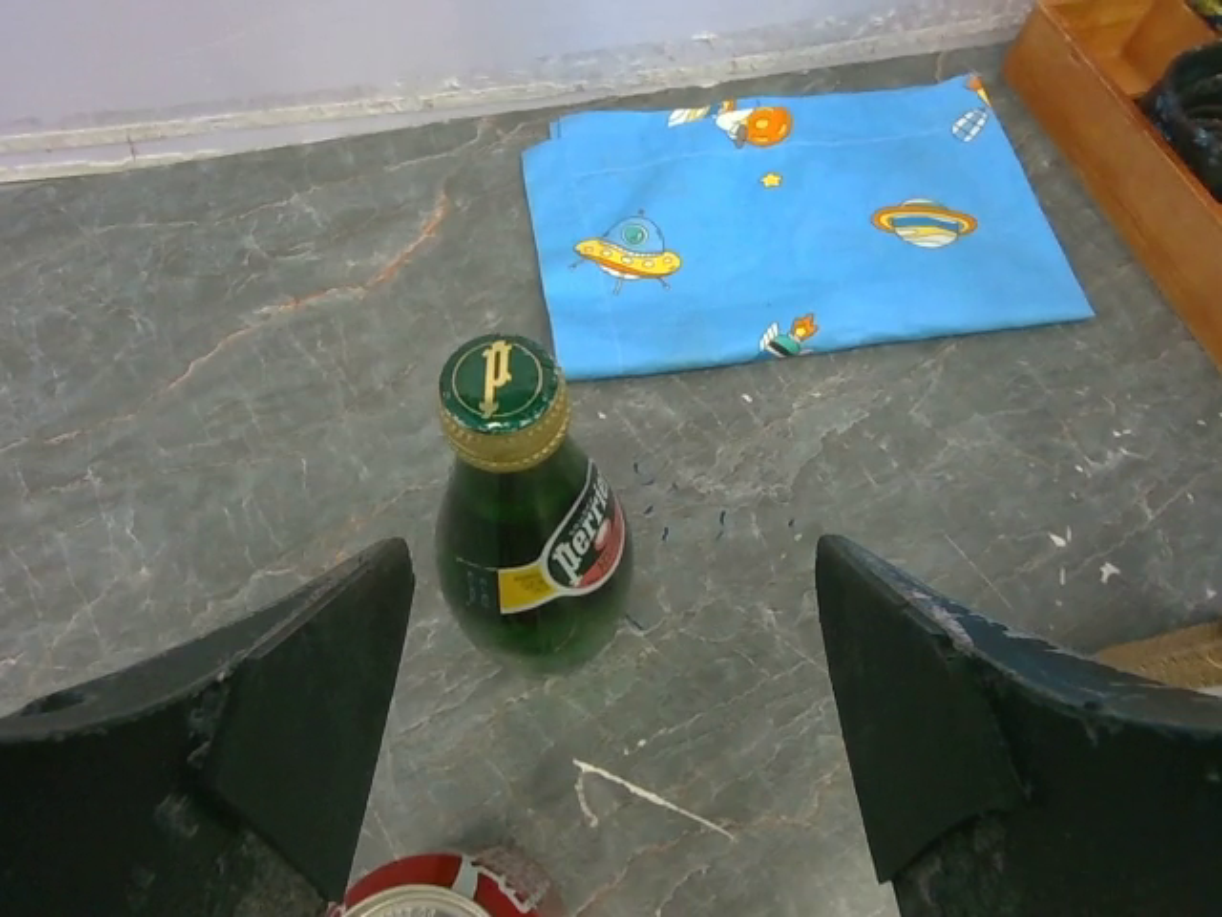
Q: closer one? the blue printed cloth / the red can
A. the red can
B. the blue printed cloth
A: A
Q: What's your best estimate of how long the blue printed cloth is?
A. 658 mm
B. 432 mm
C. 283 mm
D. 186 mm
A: C
